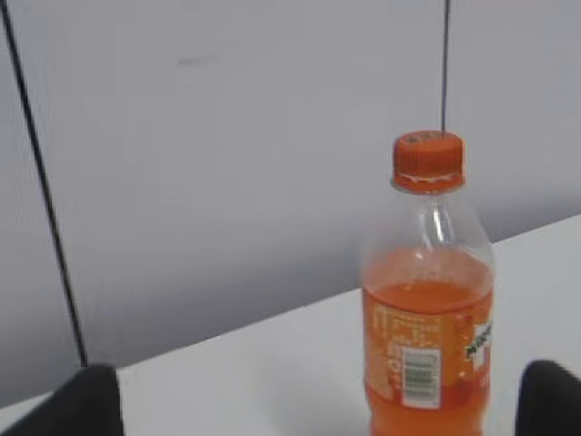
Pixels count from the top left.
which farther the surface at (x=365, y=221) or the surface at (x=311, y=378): surface at (x=365, y=221)
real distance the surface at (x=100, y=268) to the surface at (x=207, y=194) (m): 0.114
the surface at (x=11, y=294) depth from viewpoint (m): 0.541
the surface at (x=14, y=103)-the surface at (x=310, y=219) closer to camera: surface at (x=14, y=103)
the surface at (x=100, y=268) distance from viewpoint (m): 0.568
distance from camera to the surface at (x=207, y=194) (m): 0.588
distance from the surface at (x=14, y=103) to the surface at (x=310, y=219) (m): 0.284
